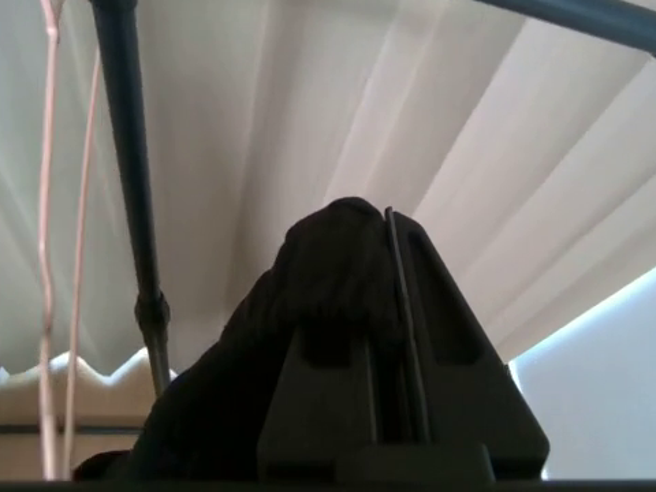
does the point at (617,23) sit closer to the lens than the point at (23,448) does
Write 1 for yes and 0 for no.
1
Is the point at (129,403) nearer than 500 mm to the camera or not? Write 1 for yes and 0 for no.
0
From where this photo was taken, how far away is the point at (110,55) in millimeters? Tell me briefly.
Looks like 222 mm.
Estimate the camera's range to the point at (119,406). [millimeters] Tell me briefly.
That's 1083 mm.
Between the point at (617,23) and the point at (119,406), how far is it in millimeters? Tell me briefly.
Looks like 1196 mm.
